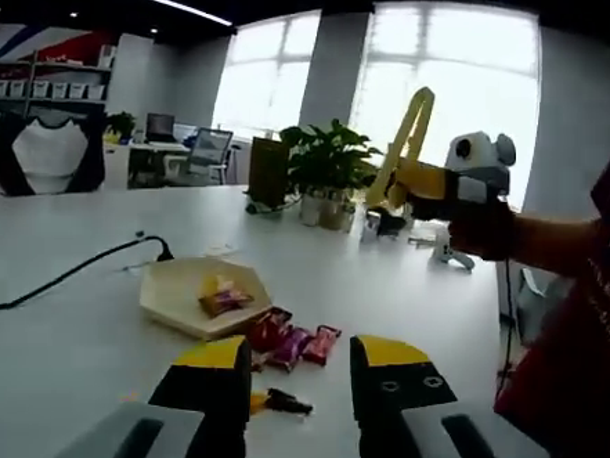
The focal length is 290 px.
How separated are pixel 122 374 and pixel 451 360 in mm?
452

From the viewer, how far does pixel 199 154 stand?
8.875 feet

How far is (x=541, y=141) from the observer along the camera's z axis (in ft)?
5.393

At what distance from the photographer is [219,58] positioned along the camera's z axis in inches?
145.92

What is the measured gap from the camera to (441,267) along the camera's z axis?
2.615 feet

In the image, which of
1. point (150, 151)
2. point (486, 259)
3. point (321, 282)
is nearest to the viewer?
point (486, 259)

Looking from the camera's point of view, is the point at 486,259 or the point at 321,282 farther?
the point at 321,282

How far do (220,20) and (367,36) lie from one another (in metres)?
2.101

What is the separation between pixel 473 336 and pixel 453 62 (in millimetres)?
2421

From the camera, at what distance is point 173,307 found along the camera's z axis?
1.270 feet

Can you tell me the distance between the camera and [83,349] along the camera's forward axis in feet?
0.832

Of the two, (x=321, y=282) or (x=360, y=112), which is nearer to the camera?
(x=321, y=282)

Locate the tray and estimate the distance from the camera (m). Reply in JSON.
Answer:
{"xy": [173, 296], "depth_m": 0.415}

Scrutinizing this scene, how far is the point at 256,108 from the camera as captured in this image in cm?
339.0

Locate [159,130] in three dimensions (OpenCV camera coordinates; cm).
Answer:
(-160.9, -106.3, 279.7)

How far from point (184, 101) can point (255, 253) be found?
181.94 inches

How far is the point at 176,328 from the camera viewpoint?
347mm

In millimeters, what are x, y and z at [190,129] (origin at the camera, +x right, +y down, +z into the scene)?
(-1386, -1183, 3164)
